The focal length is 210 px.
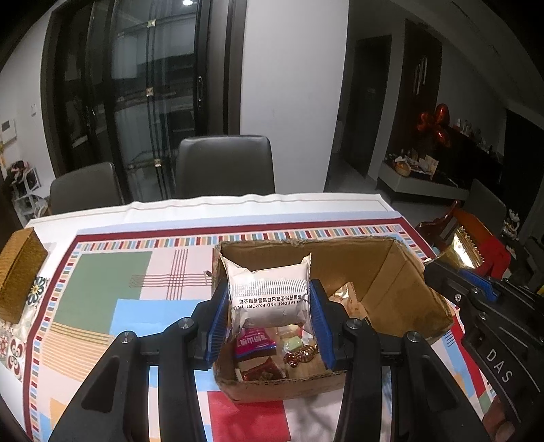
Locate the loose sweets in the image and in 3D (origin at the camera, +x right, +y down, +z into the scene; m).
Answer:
(299, 354), at (0.042, 0.169, 0.250)

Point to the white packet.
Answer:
(269, 289)

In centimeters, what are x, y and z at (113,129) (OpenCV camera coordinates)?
(-107.2, -69.9, 100.5)

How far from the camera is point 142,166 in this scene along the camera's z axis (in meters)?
1.255

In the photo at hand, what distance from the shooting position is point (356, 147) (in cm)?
279.5

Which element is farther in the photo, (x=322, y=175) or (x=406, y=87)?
(x=406, y=87)

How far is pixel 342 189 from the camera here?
7.517ft

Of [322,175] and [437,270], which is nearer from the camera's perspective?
[437,270]

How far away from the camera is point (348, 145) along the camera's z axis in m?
3.014

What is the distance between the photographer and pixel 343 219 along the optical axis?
0.535 metres

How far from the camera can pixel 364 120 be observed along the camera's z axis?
2460 mm

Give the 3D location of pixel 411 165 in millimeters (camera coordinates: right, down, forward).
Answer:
(1577, -727, 1857)

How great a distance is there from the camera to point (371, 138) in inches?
92.79

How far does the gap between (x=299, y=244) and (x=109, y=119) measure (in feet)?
5.043

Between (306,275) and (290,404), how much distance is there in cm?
22.0

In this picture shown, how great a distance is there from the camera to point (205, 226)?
1.552 ft

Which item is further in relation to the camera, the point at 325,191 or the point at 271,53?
the point at 325,191

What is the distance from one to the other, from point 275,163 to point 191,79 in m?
0.776

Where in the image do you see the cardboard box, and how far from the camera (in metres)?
(391, 272), 0.253 metres

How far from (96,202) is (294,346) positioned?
2.491 feet
